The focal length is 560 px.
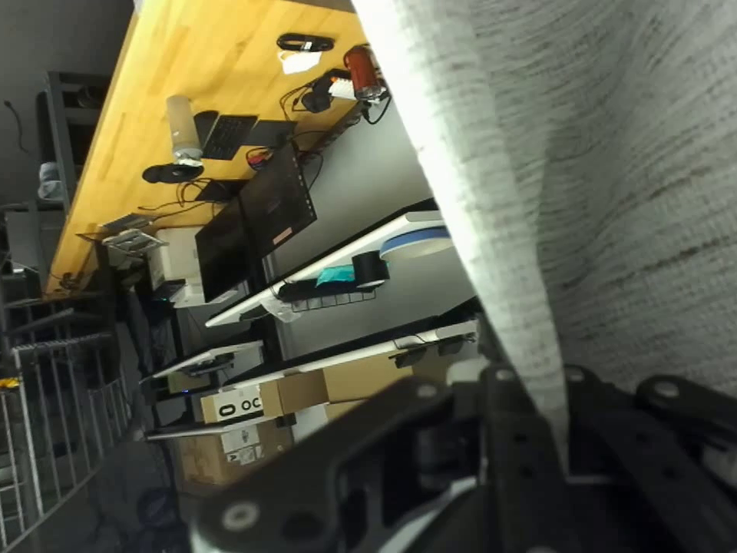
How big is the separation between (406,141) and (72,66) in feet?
6.852

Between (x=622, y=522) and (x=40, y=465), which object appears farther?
(x=40, y=465)

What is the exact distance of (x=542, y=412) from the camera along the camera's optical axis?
0.382 feet

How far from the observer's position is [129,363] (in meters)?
3.590

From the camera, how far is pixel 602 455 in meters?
0.096

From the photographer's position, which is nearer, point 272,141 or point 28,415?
point 272,141

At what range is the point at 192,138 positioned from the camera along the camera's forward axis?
1.834 m

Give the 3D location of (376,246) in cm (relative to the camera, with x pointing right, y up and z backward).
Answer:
(2.6, 8.9, -170.0)

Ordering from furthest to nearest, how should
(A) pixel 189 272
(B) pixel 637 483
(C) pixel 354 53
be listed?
(A) pixel 189 272 → (C) pixel 354 53 → (B) pixel 637 483

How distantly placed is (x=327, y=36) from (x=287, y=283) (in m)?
0.836

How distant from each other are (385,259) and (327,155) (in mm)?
839

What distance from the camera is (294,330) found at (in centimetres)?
274.4

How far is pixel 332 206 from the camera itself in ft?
7.936

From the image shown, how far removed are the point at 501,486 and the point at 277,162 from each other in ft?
6.953

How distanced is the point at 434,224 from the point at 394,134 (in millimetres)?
624

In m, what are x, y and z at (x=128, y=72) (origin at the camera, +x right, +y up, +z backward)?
(-0.685, 0.584, -1.657)

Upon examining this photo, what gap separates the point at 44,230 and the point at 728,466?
4.095 m

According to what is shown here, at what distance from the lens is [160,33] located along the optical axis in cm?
152.6

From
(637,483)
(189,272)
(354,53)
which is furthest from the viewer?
(189,272)

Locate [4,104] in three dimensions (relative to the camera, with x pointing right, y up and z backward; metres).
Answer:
(-2.010, 0.957, -3.247)

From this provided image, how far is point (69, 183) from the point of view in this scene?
9.946ft

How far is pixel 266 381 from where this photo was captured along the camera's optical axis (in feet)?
6.796
